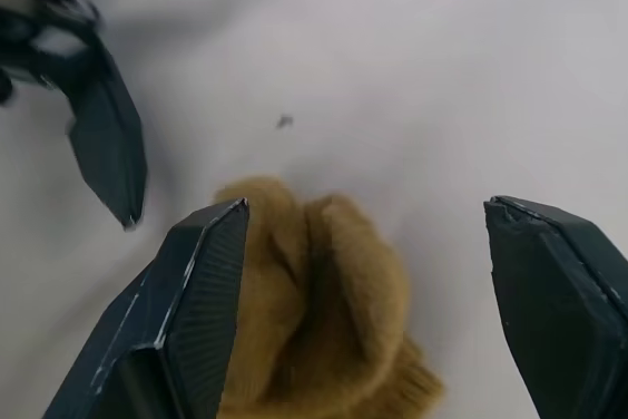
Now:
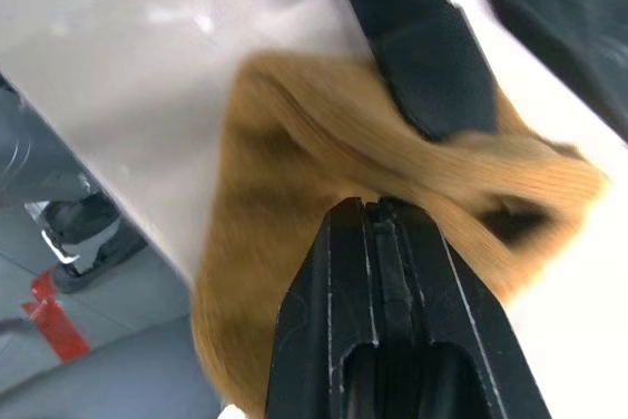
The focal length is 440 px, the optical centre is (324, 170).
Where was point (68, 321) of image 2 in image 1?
out of view
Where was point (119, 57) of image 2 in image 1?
[11, 391]
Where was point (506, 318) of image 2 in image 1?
on the gripper
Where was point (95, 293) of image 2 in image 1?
out of view
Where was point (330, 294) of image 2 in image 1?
on the gripper
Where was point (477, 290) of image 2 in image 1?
on the gripper
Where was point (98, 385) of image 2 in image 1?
out of view
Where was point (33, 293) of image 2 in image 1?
out of view
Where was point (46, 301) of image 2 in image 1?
out of view
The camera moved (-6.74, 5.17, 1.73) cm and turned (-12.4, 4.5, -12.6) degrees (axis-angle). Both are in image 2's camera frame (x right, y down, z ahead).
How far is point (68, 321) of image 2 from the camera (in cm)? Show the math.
Same point in image 1: out of view, so can't triangulate
Depth ≈ 74.1 cm
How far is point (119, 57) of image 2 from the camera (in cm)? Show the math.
Same point in image 1: (11, 391)
Lens distortion: small
Corrected for the turn = (11, 391) rotated by (12.4, -4.5, 12.6) degrees = (-52, 218)
Disparity in x = -52 - 119 = -171 px
Pixels from centre = -52 - 324 = -376 px
Depth = (focal length · move right - pixels from centre · move ahead) / disparity = (440 · (-6.74) - (-376) · 1.73) / (-171) = (-2965.6 - (-650.48)) / (-171) = -2315.12 / (-171) = 13.5 cm
